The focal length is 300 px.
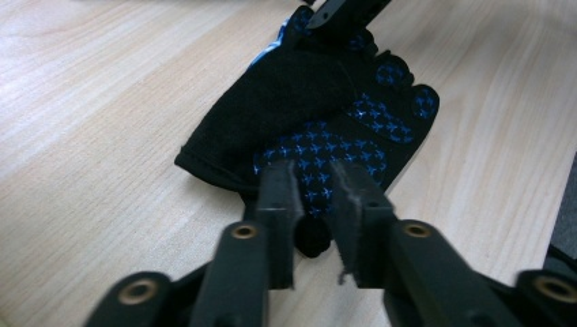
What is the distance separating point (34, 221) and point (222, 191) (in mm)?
68

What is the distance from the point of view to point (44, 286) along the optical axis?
0.098 metres

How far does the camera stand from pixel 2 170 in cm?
11.3

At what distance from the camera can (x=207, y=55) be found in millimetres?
151

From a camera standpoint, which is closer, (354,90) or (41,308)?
(41,308)

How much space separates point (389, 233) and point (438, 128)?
0.098 metres

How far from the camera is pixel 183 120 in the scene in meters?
0.133

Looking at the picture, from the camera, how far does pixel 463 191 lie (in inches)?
5.23

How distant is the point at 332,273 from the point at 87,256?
3.48 inches

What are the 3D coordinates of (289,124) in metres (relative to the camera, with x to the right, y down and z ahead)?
(0.000, -0.016, 0.125)

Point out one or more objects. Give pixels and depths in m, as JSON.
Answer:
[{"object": "glove", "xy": [293, 102], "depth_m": 0.129}]

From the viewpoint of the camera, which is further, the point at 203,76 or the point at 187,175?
the point at 203,76

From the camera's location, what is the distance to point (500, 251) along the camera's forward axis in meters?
0.122

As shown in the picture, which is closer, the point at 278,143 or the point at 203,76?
the point at 278,143

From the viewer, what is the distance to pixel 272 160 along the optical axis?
0.352ft

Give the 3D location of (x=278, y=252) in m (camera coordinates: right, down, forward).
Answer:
(-0.003, 0.022, 0.073)

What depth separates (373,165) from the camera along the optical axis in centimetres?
12.6

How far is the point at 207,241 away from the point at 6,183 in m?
0.080
